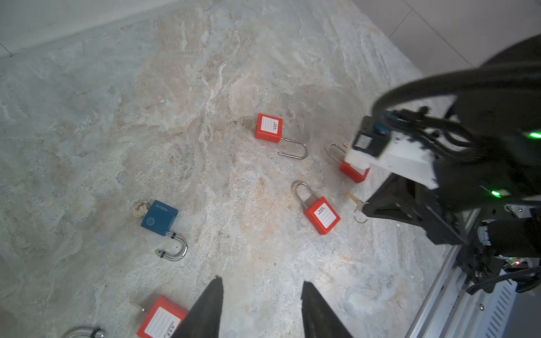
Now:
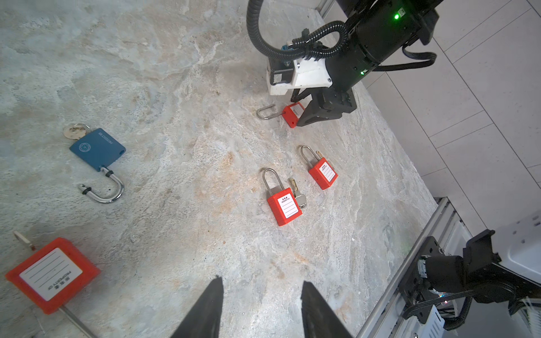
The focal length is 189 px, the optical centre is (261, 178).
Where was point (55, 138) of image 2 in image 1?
[128, 219]
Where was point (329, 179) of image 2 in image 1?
[362, 172]
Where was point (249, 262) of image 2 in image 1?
[300, 275]
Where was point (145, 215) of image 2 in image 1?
[208, 260]
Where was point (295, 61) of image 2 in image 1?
moved
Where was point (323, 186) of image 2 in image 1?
[357, 180]
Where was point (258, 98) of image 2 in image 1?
[273, 110]
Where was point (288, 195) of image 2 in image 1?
[323, 205]
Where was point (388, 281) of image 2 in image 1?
[443, 257]
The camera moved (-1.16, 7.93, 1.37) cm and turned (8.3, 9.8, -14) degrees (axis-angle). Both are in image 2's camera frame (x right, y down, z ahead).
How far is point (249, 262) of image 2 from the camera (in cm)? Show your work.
Match in image 1: (300, 275)
Lens distortion: small, but non-square pixels can throw off triangulation
Estimated depth ≈ 25.9 cm
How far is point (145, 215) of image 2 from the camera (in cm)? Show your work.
Match in image 1: (208, 260)
Lens distortion: small, but non-square pixels can throw off triangulation
Estimated depth ≈ 22.4 cm
